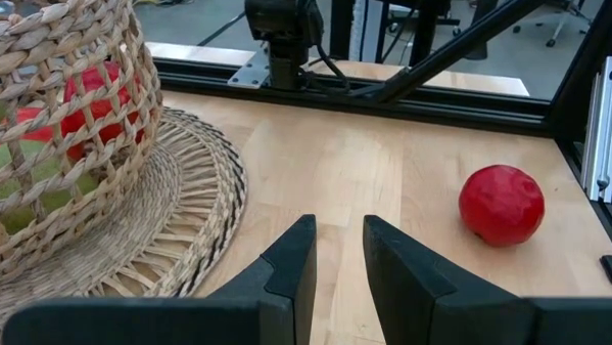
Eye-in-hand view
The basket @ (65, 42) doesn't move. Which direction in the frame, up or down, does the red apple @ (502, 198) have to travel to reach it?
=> Up
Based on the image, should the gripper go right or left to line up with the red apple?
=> Right
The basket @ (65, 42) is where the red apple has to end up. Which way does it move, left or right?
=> Left
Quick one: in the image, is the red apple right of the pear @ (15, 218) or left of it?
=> Right
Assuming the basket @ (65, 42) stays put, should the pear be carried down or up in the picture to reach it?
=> Up
